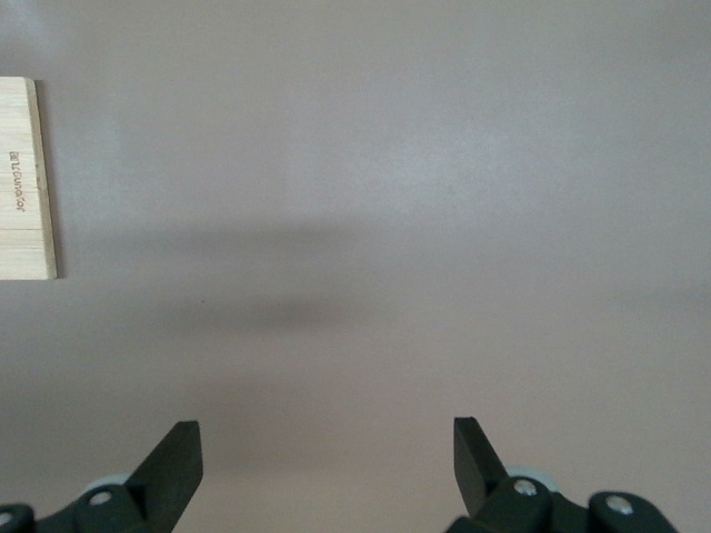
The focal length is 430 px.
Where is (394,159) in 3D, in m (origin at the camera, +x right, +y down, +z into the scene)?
(0.043, -0.129, 0.510)

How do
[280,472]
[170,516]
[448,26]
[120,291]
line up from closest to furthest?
1. [170,516]
2. [448,26]
3. [120,291]
4. [280,472]

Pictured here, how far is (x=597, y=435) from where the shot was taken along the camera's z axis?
561mm

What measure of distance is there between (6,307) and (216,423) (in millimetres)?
310

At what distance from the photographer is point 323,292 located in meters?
0.54

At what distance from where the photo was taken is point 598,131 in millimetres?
499

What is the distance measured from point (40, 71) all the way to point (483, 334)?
2.042 feet

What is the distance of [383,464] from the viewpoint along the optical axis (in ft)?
1.89

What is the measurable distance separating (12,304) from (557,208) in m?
0.70

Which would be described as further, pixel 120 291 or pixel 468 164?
pixel 120 291

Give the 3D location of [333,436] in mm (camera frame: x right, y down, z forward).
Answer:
(-33, 224, 570)

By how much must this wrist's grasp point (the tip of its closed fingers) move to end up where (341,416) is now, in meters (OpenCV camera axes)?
(-0.011, 0.136, 0.401)

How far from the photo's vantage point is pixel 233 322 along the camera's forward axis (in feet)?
1.80

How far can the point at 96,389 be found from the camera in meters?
0.57

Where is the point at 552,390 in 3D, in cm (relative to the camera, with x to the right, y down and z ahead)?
(25.1, 15.8, 55.2)

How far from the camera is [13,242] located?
51.6cm

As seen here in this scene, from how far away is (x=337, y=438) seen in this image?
0.57 metres

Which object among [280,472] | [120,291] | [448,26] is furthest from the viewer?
[280,472]

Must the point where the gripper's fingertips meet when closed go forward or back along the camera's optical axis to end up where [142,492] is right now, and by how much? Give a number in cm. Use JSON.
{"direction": "back", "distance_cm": 5.1}

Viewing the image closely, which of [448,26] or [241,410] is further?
[241,410]

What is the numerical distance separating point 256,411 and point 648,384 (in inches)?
20.08

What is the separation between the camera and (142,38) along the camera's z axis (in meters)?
0.49

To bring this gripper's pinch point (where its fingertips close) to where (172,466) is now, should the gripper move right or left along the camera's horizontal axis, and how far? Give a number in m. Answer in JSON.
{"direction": "left", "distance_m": 0.044}

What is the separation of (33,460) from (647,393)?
0.83 m

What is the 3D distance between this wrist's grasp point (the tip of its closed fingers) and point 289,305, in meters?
0.39

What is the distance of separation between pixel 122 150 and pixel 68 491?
47.4cm
